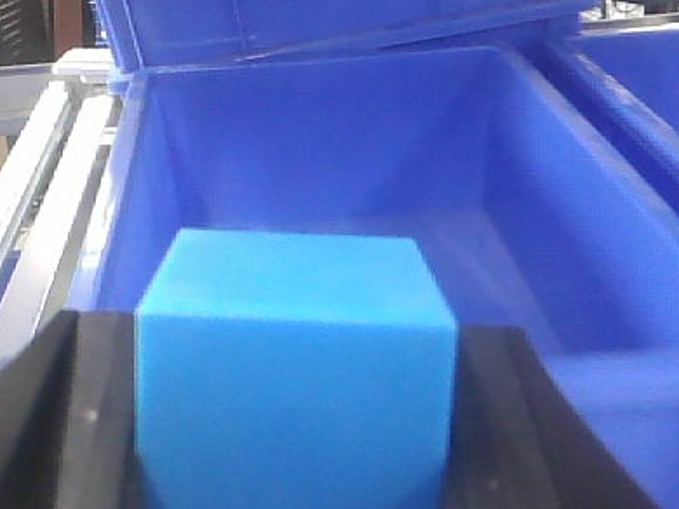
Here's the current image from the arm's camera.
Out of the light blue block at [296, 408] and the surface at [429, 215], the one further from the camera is the surface at [429, 215].
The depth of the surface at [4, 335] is 65.6 centimeters.
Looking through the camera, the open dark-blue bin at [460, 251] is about 78.7 centimeters away.
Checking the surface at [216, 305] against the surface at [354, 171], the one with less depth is the surface at [216, 305].
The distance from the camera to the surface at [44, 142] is 102.5 centimeters.
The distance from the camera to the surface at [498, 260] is 77.3 centimeters.
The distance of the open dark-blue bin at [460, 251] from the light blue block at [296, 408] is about 69.8 centimeters.
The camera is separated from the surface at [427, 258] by 77.8 centimeters.
